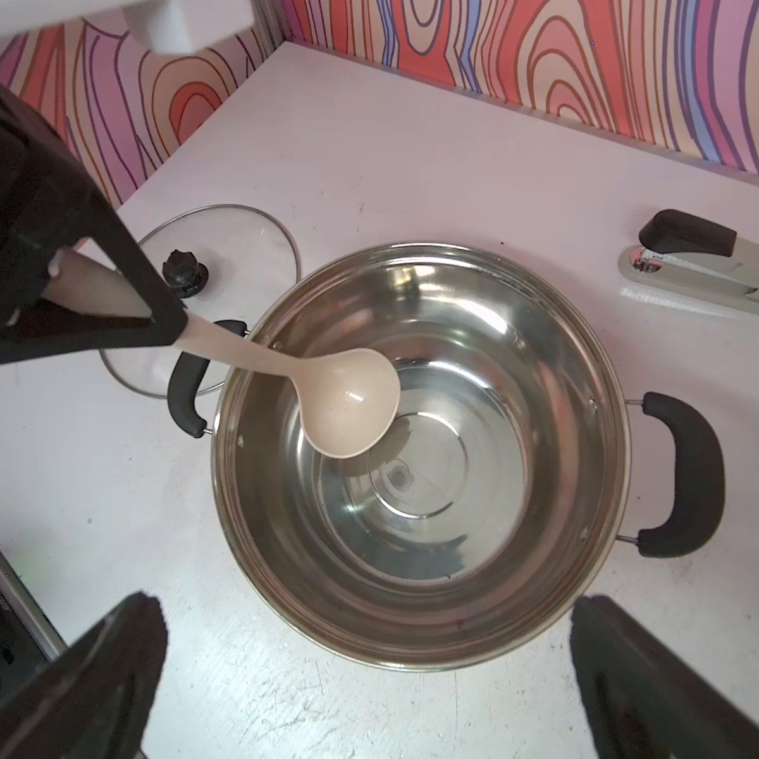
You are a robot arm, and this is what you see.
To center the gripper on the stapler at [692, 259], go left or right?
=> Right.
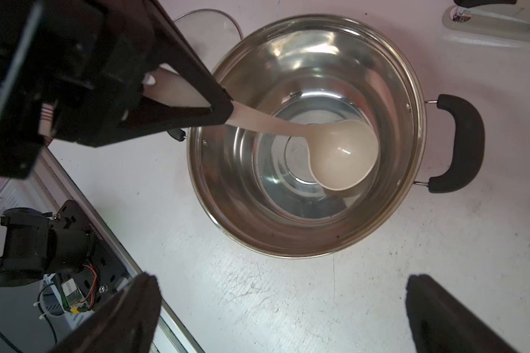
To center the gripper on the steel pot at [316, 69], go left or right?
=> Right.
